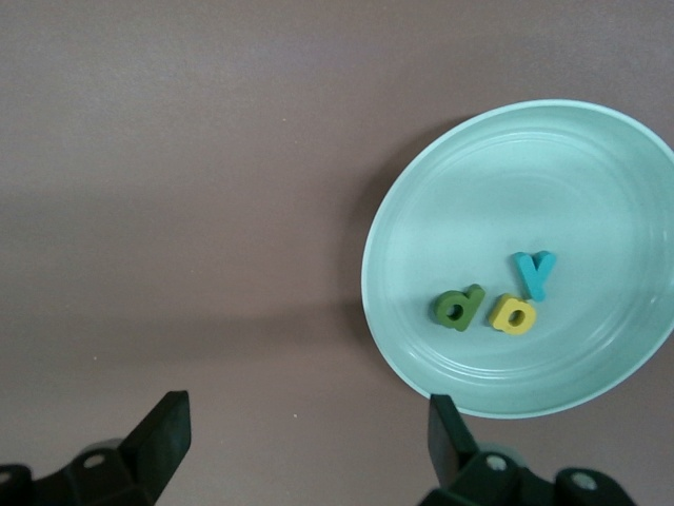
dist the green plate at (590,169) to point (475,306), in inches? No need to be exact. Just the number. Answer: 4
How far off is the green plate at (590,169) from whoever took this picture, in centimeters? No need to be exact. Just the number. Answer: 24
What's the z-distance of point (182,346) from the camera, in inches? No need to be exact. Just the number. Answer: 11
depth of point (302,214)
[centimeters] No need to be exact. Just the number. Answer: 26
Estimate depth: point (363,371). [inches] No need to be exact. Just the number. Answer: 11
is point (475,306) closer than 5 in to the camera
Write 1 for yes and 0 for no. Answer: 0
